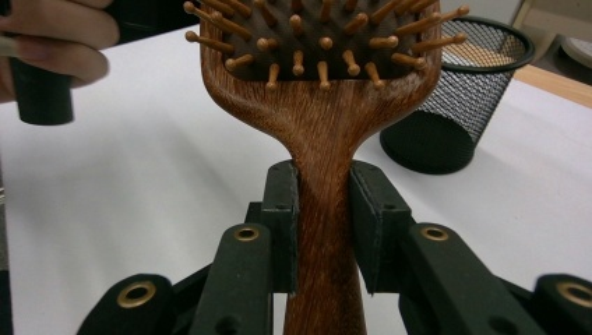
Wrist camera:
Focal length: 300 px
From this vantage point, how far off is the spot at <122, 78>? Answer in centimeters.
~37.9 centimeters
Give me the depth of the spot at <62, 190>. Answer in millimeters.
~252 millimeters
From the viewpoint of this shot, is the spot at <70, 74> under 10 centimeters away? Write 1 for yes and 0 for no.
0
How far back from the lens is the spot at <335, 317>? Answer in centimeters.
~7.9 centimeters
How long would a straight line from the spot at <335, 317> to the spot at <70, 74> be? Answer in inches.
~7.3 inches
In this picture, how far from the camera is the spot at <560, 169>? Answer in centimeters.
~25.6 centimeters
